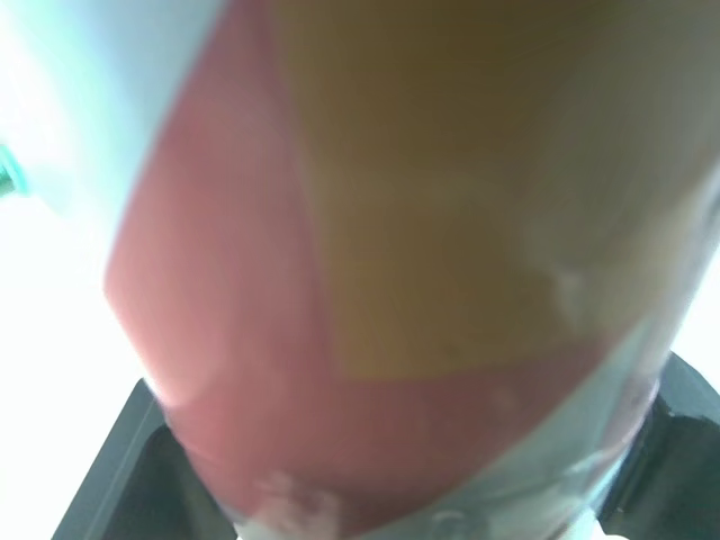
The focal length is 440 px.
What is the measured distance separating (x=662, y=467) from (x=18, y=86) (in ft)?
0.385

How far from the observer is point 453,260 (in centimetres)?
4.8

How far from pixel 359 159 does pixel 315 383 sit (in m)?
0.028

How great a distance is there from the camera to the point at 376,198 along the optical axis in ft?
0.151

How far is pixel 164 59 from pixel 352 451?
0.052 meters

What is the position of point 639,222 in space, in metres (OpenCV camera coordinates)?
(0.032, -0.005, 0.051)

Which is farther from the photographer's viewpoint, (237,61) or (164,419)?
(164,419)

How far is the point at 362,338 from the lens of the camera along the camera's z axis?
5.2 cm

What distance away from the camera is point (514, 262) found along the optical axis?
49 millimetres

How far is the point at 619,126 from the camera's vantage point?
0.046 m

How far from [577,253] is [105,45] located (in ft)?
0.191

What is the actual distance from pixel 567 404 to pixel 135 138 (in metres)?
0.063

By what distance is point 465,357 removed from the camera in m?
0.052

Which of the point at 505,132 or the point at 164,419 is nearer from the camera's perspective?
the point at 505,132

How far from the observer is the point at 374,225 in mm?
47

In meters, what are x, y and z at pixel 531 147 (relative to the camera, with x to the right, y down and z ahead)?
(0.017, -0.012, 0.045)

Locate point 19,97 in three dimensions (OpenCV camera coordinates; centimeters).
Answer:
(-6.3, -3.2, 8.1)

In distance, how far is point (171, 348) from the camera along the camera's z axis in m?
0.061

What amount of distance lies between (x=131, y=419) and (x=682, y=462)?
0.077 metres

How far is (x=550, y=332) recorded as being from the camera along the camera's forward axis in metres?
0.053
